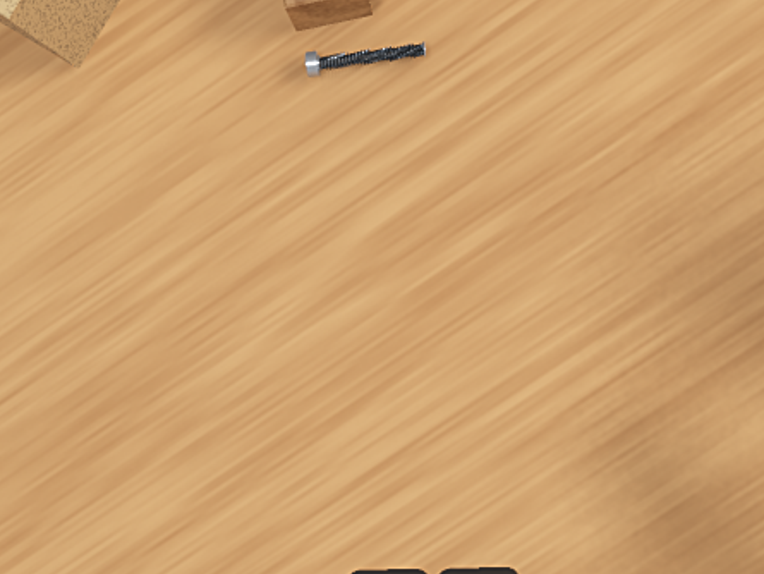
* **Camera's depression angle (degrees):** 86
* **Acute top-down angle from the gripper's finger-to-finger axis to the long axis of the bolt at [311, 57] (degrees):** 5
